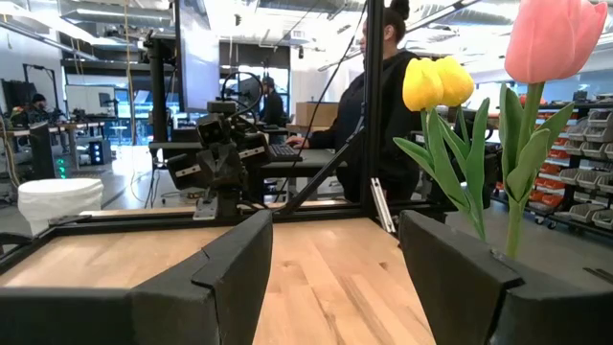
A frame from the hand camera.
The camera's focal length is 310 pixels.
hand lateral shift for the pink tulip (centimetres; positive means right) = 11.5
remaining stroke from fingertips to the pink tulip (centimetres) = 7.5
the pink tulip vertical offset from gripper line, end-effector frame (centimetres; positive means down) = -7.4
